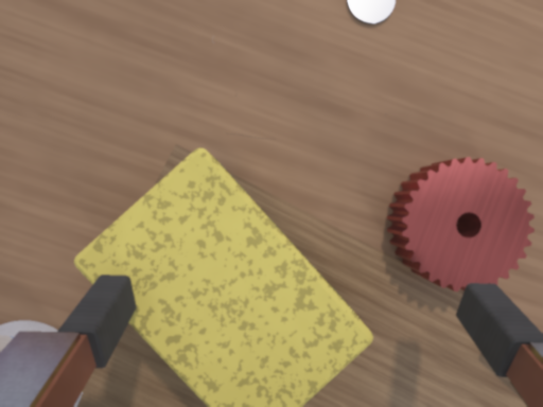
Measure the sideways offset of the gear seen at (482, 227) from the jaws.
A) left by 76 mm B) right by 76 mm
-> B
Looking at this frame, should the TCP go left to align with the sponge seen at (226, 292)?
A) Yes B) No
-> A
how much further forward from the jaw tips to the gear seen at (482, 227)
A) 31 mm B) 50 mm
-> A
